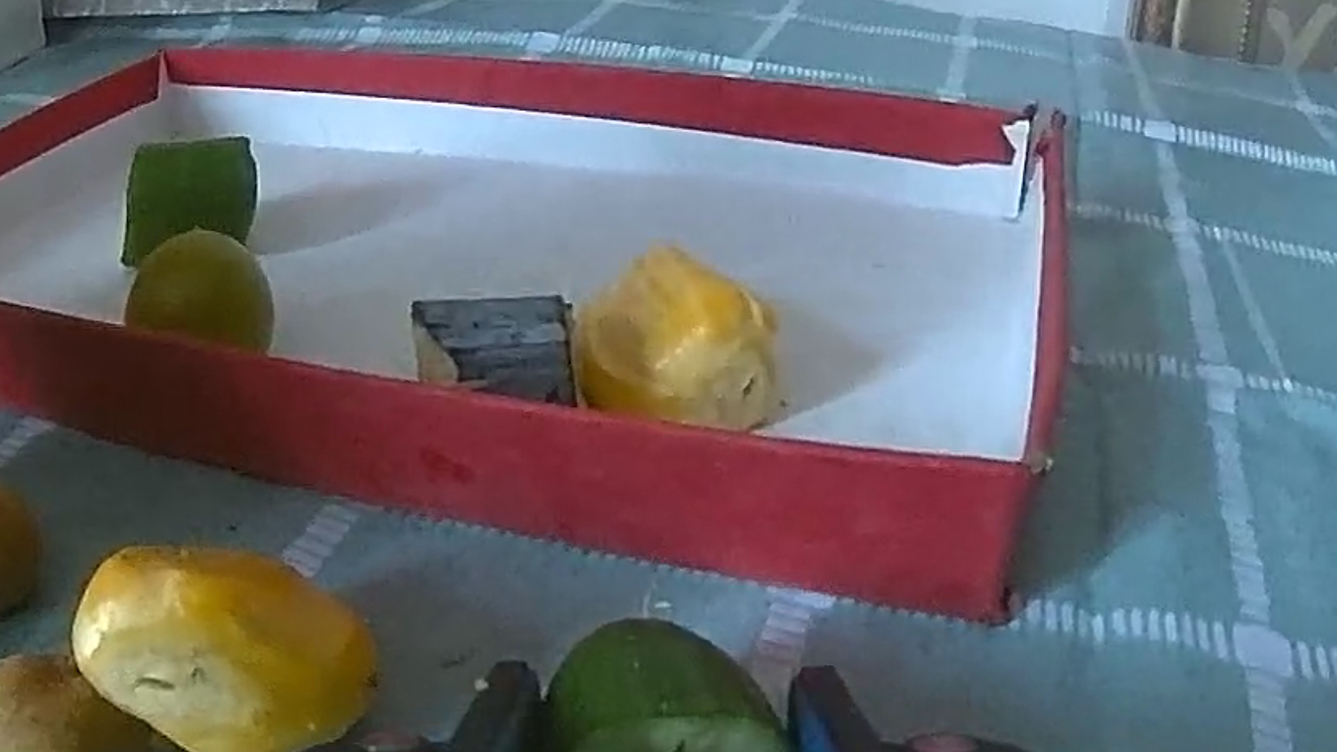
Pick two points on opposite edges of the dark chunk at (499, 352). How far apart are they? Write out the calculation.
Actual span ≈ 3.0 cm
Opposite edges: (415, 355), (569, 350)
Span in pixels = √((569 − 415)² + (355 − 350)²) = 154 px
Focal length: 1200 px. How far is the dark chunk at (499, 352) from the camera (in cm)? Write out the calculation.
Depth = focal length × actual span / span in pixels = 1200 × 3.0 / 154 = 23.4 cm
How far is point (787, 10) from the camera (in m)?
0.599
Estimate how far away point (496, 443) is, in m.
0.213
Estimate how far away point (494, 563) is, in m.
0.221
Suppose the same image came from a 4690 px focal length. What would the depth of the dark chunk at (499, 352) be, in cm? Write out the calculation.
Depth = focal length × actual span / span in pixels = 4690 × 3.0 / 154 = 91.4 cm
